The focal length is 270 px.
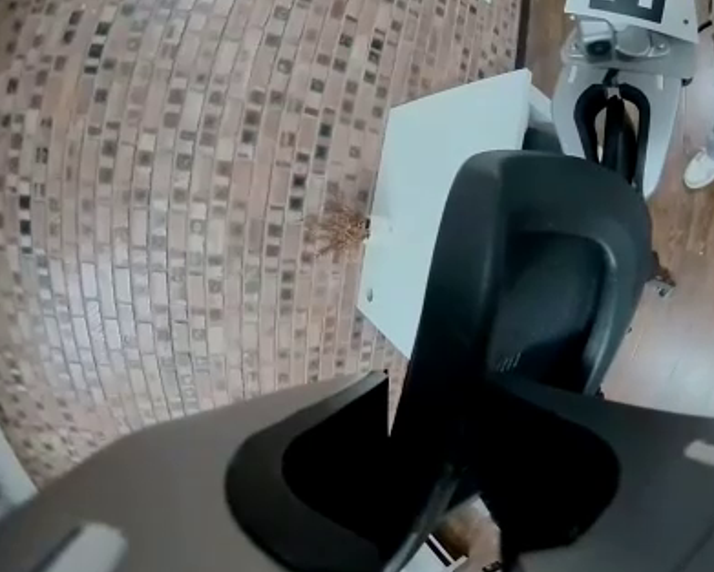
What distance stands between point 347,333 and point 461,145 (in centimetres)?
86.6

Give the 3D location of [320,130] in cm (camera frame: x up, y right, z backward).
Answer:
(51.5, -14.1, -84.8)

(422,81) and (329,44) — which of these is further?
(422,81)

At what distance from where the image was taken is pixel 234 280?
934 millimetres

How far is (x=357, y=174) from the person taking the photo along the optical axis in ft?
3.13

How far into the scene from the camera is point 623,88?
0.355 ft

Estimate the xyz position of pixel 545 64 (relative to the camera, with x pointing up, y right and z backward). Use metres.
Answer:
(1.114, 0.913, -0.900)

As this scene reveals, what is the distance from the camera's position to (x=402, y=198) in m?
0.84

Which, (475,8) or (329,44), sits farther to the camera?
(475,8)

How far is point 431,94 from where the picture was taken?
3.043ft

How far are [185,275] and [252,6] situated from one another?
87.6 cm

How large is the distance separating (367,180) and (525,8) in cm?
143.7

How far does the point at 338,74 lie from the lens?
787 millimetres

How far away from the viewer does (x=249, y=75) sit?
70.0 cm

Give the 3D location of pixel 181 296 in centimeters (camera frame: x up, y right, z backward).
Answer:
(-4.9, -57.9, -88.1)

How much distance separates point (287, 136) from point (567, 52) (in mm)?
855

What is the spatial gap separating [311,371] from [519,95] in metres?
1.20

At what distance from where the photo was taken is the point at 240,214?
863mm

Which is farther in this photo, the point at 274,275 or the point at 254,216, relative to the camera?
the point at 274,275

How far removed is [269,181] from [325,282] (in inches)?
16.39

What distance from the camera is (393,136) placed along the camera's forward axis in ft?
2.90
